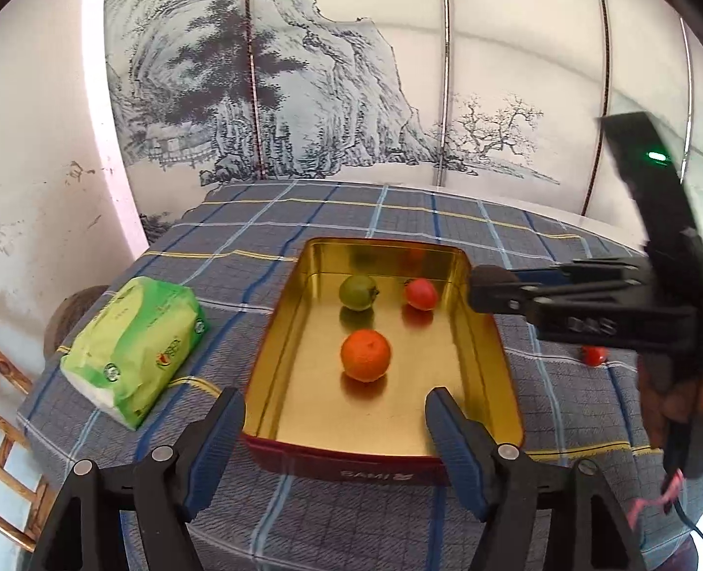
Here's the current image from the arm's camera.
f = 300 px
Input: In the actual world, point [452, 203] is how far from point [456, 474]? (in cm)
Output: 58.3 centimeters
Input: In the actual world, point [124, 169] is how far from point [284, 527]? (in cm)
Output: 107.2 centimeters
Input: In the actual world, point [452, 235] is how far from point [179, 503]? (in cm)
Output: 47.6 centimeters
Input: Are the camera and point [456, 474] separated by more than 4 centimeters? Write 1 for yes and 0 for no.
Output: 1
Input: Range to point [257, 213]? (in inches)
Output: 20.5 inches
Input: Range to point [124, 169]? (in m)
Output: 0.736 meters
